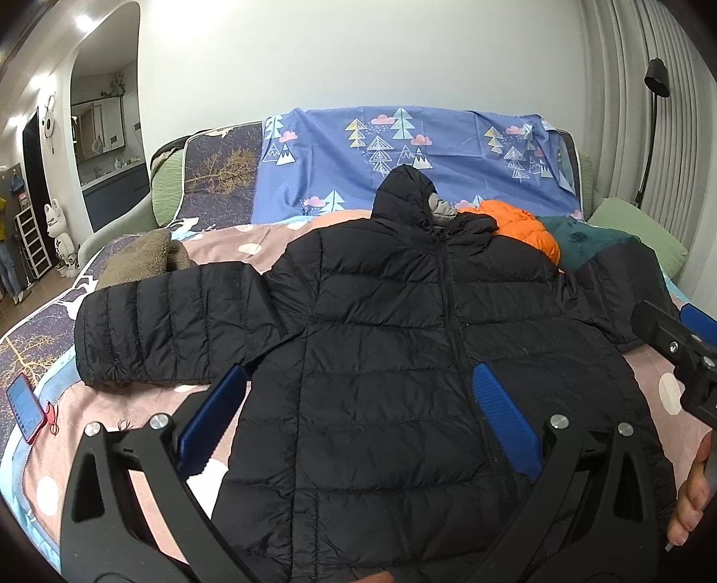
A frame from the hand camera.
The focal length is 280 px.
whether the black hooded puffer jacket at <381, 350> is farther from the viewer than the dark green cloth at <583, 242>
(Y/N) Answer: N.
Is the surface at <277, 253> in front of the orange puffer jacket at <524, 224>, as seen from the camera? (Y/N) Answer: N.
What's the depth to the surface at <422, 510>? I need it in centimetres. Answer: ~15.8cm.
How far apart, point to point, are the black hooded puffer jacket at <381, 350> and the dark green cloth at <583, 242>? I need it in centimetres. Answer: ~42.6cm.
